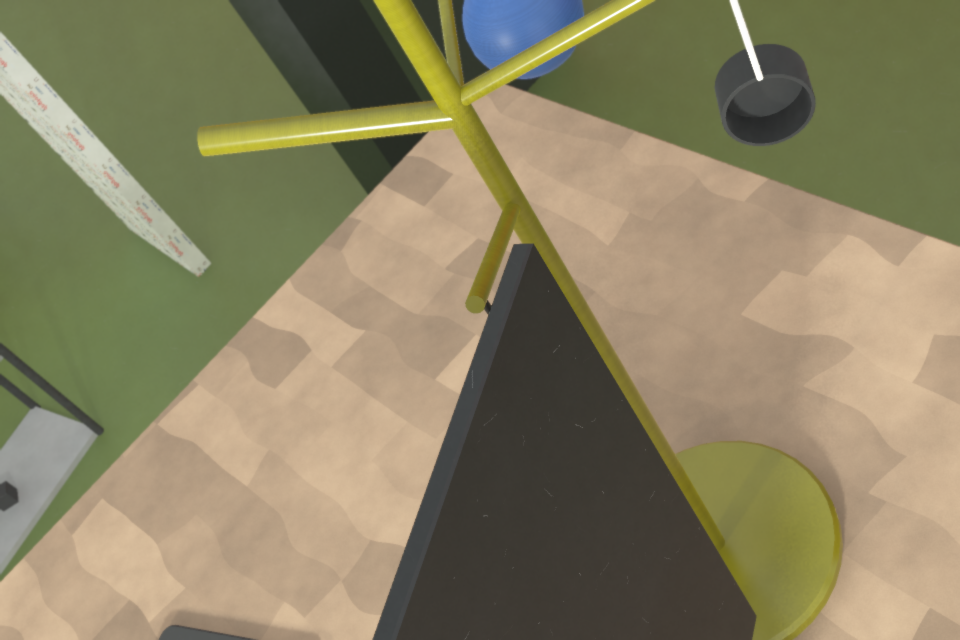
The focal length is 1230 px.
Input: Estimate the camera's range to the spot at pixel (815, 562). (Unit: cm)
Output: About 76 centimeters.
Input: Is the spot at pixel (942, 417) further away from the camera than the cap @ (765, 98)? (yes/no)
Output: Yes.
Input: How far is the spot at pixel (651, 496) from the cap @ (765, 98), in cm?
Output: About 18 centimeters.
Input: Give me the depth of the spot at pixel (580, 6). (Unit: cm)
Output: About 66 centimeters.
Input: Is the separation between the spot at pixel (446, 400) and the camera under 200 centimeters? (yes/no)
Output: Yes.
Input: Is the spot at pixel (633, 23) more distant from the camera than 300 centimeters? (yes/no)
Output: No.
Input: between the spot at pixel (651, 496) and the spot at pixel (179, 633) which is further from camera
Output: The spot at pixel (179, 633).
